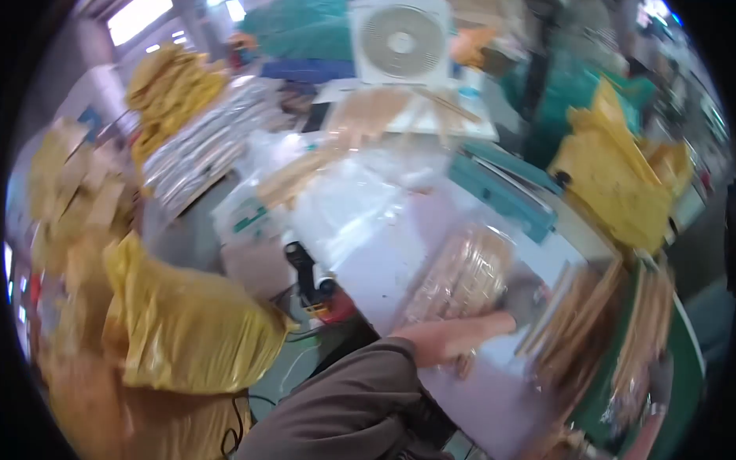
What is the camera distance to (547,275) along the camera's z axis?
0.462 metres

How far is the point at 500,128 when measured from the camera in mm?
1334

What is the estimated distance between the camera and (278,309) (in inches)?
36.29

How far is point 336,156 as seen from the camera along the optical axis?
0.598 meters

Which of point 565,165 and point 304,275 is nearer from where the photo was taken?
point 565,165

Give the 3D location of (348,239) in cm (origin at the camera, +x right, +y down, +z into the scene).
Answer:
(-4.6, 2.1, 55.1)

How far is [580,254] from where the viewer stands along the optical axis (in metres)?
0.420

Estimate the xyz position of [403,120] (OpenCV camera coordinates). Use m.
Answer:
(0.091, -0.287, 0.582)

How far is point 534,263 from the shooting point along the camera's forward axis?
469 millimetres

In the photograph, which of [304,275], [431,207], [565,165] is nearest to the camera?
[565,165]

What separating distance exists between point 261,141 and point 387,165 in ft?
3.665

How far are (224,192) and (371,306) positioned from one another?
1.319m

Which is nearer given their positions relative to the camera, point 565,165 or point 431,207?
point 565,165

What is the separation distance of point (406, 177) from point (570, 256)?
467 mm

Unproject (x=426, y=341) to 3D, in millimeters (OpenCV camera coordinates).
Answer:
(87, 168, 327)

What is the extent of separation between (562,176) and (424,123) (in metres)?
0.368

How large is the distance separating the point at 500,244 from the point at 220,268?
1228mm

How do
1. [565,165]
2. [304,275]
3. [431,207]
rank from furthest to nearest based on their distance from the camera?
1. [304,275]
2. [431,207]
3. [565,165]

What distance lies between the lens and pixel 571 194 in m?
0.365

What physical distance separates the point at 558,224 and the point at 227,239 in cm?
132.2

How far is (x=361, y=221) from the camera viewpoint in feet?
1.858

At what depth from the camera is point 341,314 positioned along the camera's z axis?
83.9 centimetres
